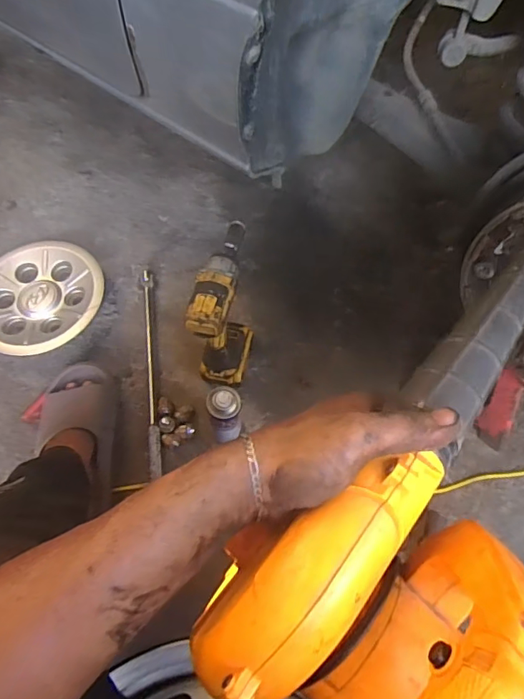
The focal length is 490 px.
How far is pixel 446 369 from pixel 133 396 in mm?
682

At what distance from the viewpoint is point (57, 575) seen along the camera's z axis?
0.248 meters

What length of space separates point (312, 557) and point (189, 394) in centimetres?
67.2

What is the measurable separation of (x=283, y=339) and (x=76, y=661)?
0.736 meters

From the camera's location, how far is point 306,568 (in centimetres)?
25.1

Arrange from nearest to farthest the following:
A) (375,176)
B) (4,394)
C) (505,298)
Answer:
1. (505,298)
2. (4,394)
3. (375,176)

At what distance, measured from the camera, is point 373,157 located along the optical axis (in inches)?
47.58

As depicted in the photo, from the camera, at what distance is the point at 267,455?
0.262 m

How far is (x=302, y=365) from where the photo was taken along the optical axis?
91.8 cm

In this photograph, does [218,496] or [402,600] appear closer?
[218,496]

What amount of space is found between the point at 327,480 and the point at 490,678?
3.95 inches

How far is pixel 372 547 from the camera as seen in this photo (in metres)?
0.257

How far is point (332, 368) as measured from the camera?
0.911 meters

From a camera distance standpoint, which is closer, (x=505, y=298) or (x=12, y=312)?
(x=505, y=298)

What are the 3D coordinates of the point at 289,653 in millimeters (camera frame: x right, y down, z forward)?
(13, 145, 239)

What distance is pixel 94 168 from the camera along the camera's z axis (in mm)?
1176

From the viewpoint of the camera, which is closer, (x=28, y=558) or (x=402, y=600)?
(x=28, y=558)

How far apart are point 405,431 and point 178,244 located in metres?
0.863

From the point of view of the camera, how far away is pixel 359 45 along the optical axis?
627 millimetres

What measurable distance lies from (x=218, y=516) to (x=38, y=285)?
827 millimetres

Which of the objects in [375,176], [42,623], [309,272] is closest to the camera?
[42,623]

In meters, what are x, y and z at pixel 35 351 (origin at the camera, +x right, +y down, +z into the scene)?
(-0.419, 0.002, 0.892)

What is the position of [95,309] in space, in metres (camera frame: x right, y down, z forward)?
(-0.313, -0.076, 0.907)
